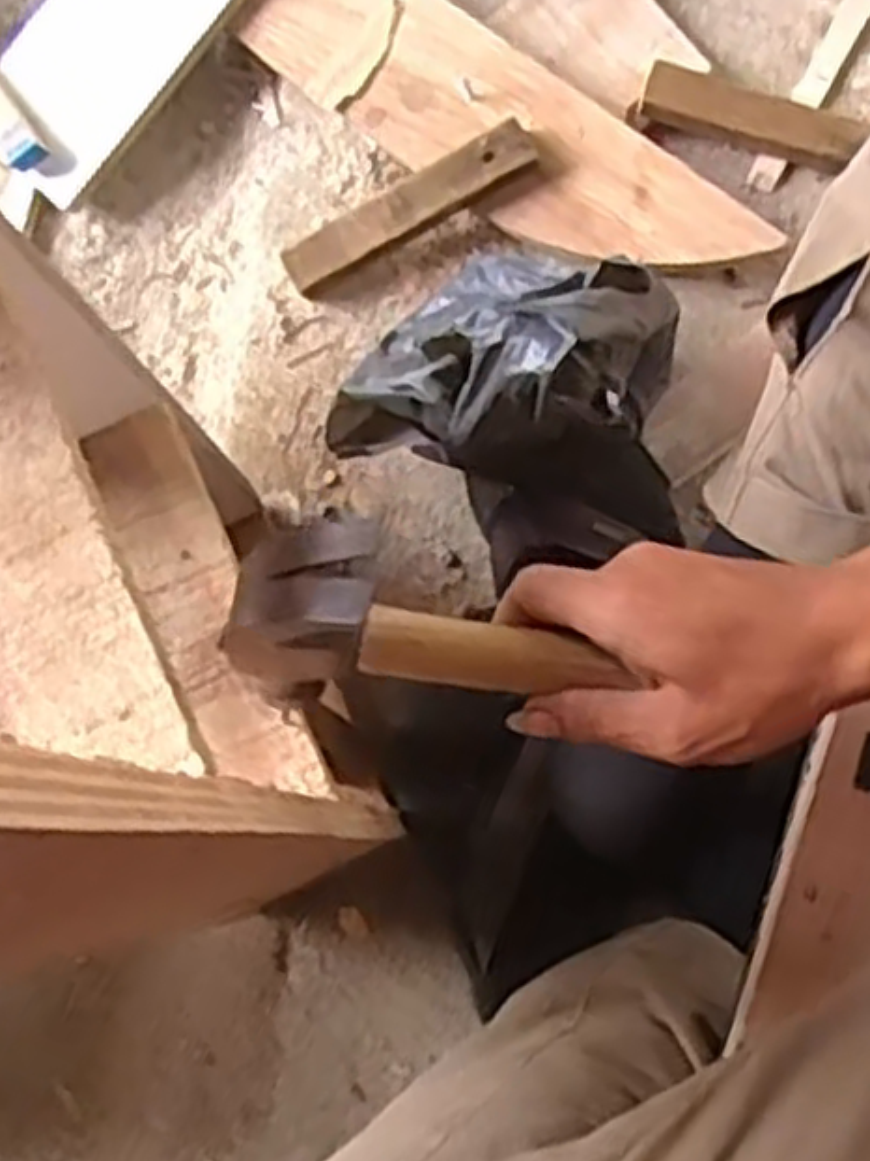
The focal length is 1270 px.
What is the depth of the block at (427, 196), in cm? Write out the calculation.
Opposite edges: (288, 277), (533, 136)
True size ~ 17.9 cm
Apparent size = sqrt((533 - 288)**2 + (277 - 136)**2) = 283 px
Depth = focal length * true size / apparent size = 1270 * 17.9 / 283 = 80.3 cm
